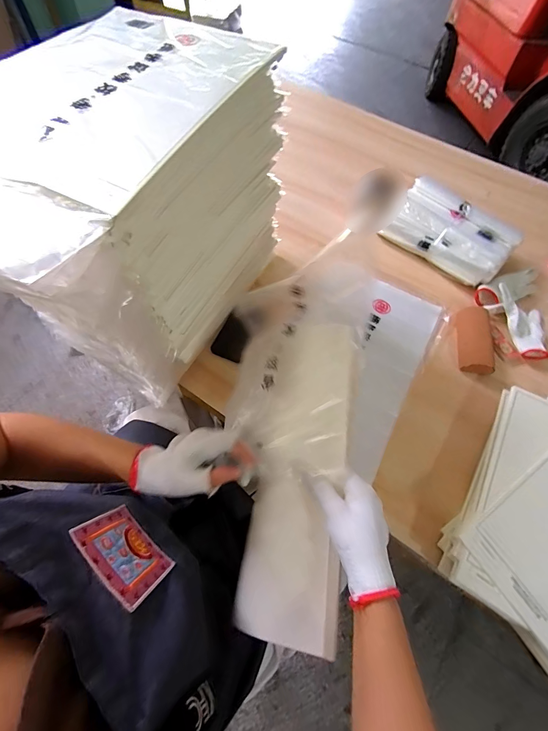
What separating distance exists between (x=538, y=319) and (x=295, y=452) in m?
0.711

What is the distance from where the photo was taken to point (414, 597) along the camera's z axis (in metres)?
1.141

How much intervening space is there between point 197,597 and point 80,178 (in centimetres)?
41.5

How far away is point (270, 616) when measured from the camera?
34.7cm

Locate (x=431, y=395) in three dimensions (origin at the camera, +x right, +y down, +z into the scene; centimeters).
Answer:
(32.9, 6.2, 65.6)

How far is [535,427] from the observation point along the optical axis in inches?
22.27

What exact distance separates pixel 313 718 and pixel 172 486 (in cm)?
122.9

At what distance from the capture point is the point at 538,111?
189.5cm

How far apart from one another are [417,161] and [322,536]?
1.204m

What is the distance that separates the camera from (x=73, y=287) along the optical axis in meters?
0.293

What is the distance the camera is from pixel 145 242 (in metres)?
0.351

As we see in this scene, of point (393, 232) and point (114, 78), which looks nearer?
point (114, 78)

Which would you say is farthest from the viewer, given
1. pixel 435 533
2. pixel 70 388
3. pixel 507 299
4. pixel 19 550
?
pixel 70 388

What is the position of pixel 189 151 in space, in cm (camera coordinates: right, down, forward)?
(-9.3, -23.4, 34.3)

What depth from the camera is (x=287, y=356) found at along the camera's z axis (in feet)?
1.459

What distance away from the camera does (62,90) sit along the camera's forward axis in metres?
0.342

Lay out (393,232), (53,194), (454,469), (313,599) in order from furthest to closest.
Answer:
(393,232), (454,469), (313,599), (53,194)

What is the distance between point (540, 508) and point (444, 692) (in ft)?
3.542

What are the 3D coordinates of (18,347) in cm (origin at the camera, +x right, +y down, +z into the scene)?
(-122.3, -8.6, 150.3)

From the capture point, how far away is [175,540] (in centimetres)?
35.7

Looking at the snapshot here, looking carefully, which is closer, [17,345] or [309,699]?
[309,699]

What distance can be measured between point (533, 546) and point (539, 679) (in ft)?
3.603

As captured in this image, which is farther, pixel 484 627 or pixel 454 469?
pixel 484 627
